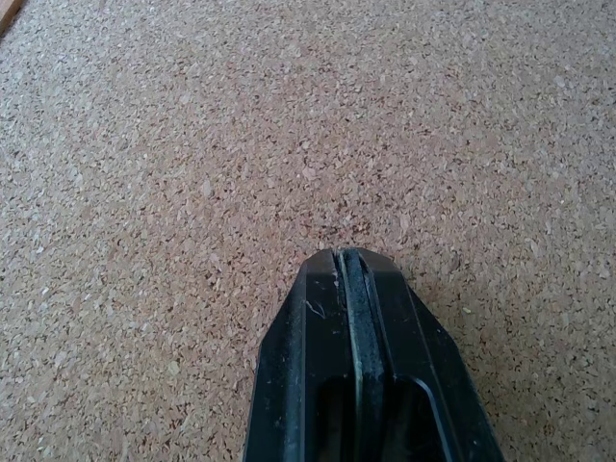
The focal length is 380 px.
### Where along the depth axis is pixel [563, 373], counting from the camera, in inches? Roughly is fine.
4 in

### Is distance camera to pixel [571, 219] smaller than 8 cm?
nope

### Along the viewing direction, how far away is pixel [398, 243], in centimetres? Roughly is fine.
11 cm

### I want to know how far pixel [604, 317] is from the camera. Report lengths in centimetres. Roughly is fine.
9 cm

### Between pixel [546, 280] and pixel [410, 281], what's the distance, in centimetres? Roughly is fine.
3 cm

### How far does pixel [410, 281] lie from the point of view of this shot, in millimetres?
103 mm

